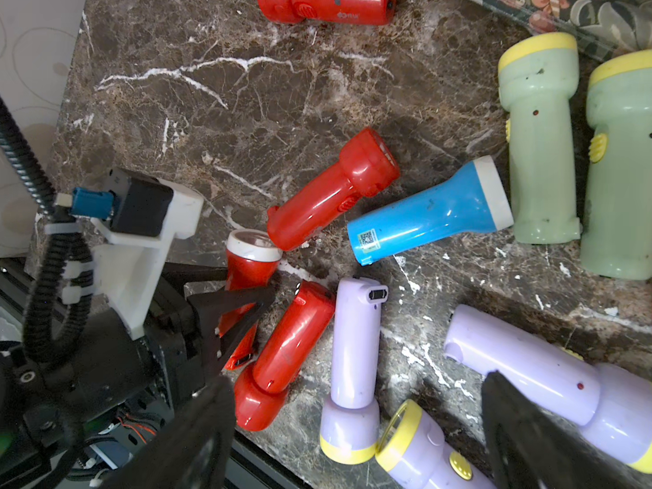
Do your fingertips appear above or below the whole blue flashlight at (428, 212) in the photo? below
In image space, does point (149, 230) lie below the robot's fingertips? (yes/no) no
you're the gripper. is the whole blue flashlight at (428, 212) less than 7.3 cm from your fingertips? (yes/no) no
